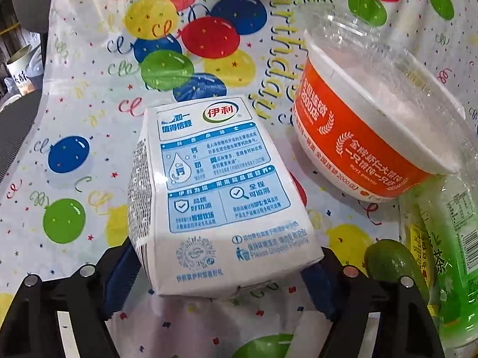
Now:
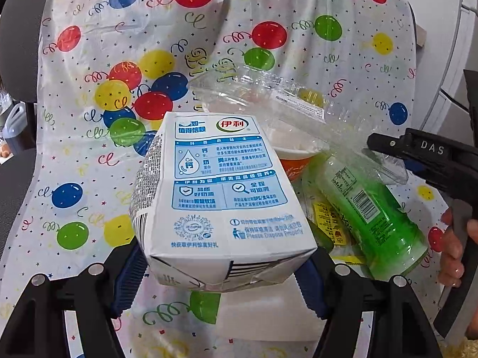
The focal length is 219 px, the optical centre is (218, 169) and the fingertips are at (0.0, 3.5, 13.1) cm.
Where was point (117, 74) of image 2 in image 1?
out of view
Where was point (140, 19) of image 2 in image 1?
out of view
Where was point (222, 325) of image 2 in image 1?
out of view
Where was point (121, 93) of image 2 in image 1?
[163, 15]
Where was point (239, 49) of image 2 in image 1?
out of view
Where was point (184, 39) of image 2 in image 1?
out of view
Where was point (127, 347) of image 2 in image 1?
out of view
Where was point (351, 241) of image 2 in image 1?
[433, 284]
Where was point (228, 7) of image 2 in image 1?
out of view
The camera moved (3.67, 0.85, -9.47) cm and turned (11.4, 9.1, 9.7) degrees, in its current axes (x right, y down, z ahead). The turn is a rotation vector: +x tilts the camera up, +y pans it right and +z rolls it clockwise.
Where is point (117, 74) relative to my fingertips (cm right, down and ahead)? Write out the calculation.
Same point in image 1: out of view, so can't triangulate
Estimated depth ≈ 25.3 cm
Right of the camera ≈ -13.8 cm
Down from the camera ≈ -13.0 cm
Offset = (right, down, depth) − fingertips = (-13.8, -13.0, 25.3) − (0.0, 3.5, 13.1) = (-13.8, -16.5, 12.2) cm
Between the fingers? no
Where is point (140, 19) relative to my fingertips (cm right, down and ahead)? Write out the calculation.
Same point in image 1: out of view, so can't triangulate
Estimated depth ≈ 21.7 cm
Right of the camera ≈ -9.9 cm
Down from the camera ≈ -19.2 cm
Offset = (right, down, depth) − fingertips = (-9.9, -19.2, 21.7) − (0.0, 3.5, 13.1) = (-9.9, -22.7, 8.6) cm
Between the fingers? no
